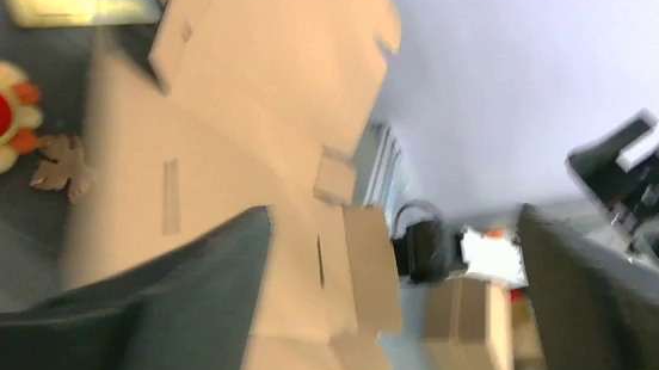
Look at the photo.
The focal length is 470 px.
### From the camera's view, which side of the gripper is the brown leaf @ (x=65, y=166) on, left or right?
Left.

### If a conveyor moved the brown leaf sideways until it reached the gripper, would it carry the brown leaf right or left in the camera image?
Right.

